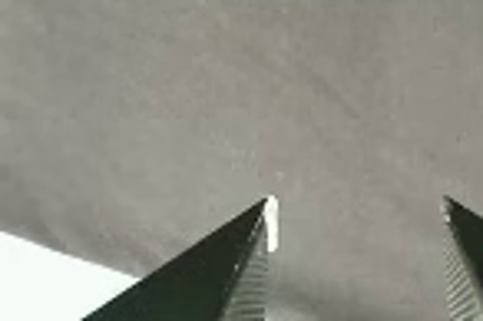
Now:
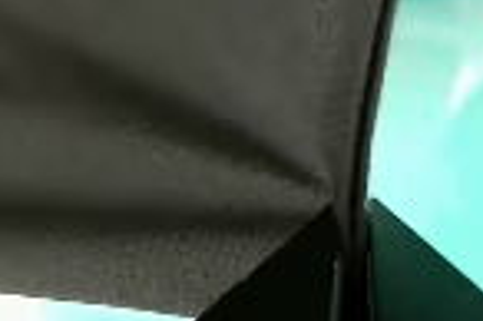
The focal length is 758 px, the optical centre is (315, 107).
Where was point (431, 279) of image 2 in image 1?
on the gripper
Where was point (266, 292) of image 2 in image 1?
on the gripper
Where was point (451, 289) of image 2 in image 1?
on the gripper
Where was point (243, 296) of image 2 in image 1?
on the gripper
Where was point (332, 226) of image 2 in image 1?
on the gripper
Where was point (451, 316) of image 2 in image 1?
on the gripper
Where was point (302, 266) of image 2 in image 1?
on the gripper
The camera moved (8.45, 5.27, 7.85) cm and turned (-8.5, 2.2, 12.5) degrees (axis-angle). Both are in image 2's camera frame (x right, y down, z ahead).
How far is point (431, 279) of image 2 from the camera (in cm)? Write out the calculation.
Same point in image 1: it moves with the camera, so can't triangulate
Depth ≈ 12.2 cm
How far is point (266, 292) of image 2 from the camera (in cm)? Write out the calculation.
Same point in image 1: it moves with the camera, so can't triangulate
Depth ≈ 11.9 cm
